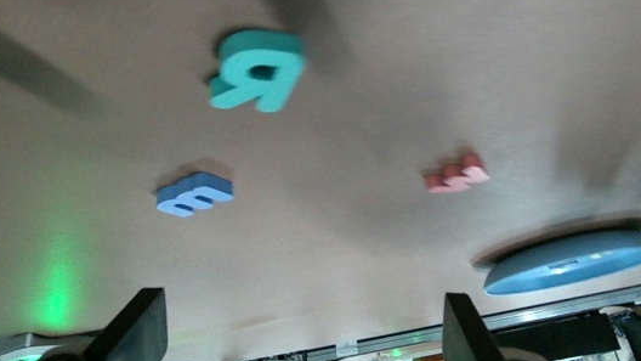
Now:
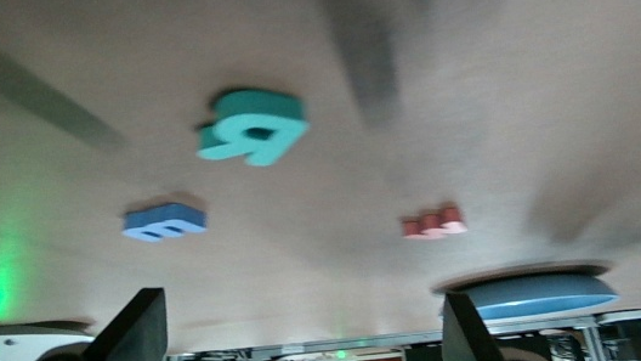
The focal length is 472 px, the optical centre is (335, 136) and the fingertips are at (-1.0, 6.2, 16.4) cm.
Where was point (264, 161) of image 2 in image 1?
[273, 105]
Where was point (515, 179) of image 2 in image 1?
[530, 114]
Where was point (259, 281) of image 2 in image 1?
[297, 262]
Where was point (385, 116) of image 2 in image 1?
[384, 46]
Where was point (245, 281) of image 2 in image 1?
[284, 263]
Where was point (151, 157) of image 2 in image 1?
[170, 118]
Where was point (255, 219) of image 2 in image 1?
[280, 182]
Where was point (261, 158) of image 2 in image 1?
[270, 102]
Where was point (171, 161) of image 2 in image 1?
[188, 119]
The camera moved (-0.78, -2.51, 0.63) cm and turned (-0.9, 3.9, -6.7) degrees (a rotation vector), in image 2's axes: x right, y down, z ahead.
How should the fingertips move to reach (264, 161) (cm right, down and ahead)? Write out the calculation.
Same point in image 1: (273, 105)
Lens distortion: small
Without the rotation = (273, 105) rotated by (0.9, -3.9, 6.7) degrees = (244, 88)
Disparity in y = 88 - 161 = -73 px
Pixels from centre = 88 - 136 = -48 px
Depth = (focal length × move down - pixels from centre × move ahead) / disparity = (472 × (-2.51) - (-48) × 0.63) / (-73) = (-1184.72 - (-30.24)) / (-73) = -1154.48 / (-73) = 15.8 cm
Right of the camera = (x - centre x) × depth / focal length = (264 - 335) × 15.8 / 472 = -2.4 cm
Down from the camera = (y - centre y) × depth / focal length = (161 - 136) × 15.8 / 472 = 0.8 cm
From the fingertips = (right, down, depth) - fingertips = (-2.4, 0.8, 15.8) - (-1.0, 6.2, 16.4) = (-1.4, -5.4, -0.6) cm
Between the fingers? no
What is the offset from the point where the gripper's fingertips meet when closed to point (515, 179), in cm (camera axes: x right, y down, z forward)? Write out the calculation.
Same point in image 1: (530, 114)
Lens distortion: small
Without the rotation = (530, 114) rotated by (0.9, -3.9, 6.7) degrees = (495, 128)
Disparity in y = 128 - 179 = -51 px
Pixels from centre = 128 - 136 = -8 px
Depth = (focal length × move down - pixels from centre × move ahead) / disparity = (472 × (-2.51) - (-8) × 0.63) / (-51) = (-1184.72 - (-5.04)) / (-51) = -1179.68 / (-51) = 23.1 cm
Right of the camera = (x - centre x) × depth / focal length = (515 - 335) × 23.1 / 472 = 8.8 cm
Down from the camera = (y - centre y) × depth / focal length = (179 - 136) × 23.1 / 472 = 2.1 cm
From the fingertips = (right, down, depth) - fingertips = (8.8, 2.1, 23.1) - (-1.0, 6.2, 16.4) = (9.8, -4.1, 6.7) cm
Between the fingers? no
